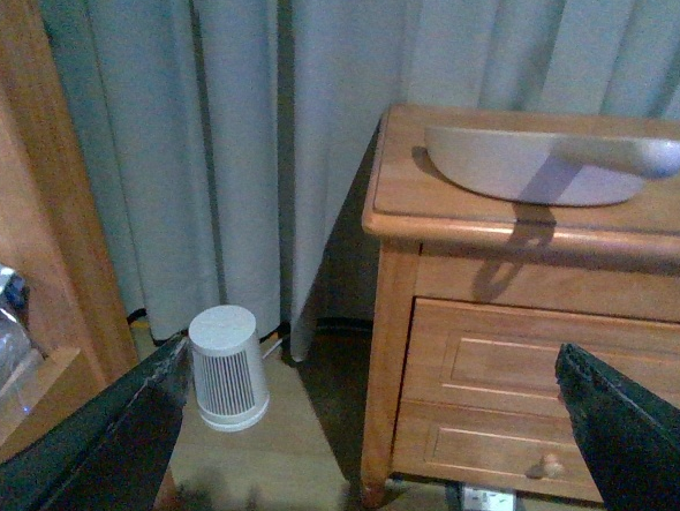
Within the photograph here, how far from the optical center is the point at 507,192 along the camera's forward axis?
40.6cm

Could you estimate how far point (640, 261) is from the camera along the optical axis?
1.264ft

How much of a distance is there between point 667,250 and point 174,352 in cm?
40.7

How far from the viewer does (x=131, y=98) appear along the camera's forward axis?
25.88 inches

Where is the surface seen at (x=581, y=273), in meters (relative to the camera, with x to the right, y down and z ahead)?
(0.211, 0.016, 0.403)

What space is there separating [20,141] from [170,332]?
62.4 centimetres

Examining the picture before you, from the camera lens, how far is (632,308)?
0.416m

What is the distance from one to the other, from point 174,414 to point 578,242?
0.366 metres

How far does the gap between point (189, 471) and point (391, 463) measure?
0.336 m

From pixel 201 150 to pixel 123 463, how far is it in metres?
0.727

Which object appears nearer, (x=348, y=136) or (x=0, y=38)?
(x=0, y=38)

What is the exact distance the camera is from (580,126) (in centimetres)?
63.4

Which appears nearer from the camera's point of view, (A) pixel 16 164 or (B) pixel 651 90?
(A) pixel 16 164

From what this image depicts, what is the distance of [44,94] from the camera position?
33.1cm

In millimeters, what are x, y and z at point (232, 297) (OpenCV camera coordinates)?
(-199, 76, 846)

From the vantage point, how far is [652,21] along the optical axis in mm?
603

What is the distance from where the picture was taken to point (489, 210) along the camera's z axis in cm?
40.1

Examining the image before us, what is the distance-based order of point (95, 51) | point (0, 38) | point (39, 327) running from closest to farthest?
point (0, 38) → point (39, 327) → point (95, 51)

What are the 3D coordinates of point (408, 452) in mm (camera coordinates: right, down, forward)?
(86, 247, 574)

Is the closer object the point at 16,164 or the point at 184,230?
the point at 16,164

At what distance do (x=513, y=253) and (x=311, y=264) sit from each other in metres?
0.444

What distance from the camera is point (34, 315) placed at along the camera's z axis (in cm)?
37.6

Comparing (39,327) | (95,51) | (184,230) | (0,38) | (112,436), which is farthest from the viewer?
(184,230)
